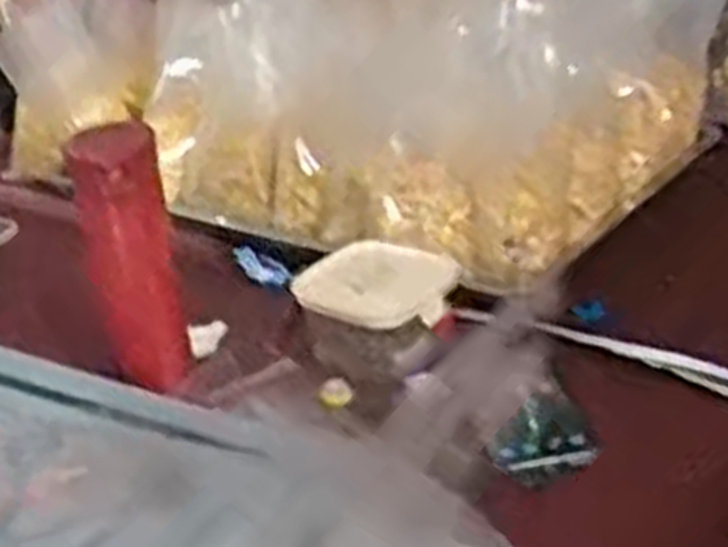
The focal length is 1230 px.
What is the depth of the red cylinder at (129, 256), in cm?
91.6
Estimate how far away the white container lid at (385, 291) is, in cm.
97.9
